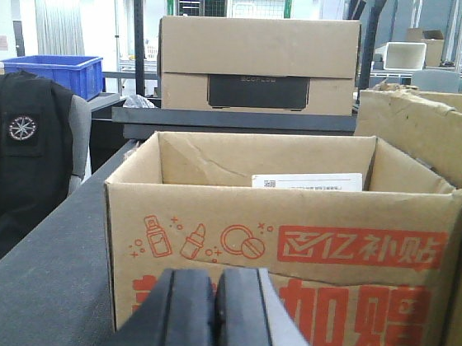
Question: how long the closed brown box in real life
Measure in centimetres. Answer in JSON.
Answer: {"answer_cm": 44.2}

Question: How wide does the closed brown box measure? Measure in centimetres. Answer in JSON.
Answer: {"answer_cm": 19.4}

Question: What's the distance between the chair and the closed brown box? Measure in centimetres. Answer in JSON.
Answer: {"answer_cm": 74.8}

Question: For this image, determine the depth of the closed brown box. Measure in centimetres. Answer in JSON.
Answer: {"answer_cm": 89.8}

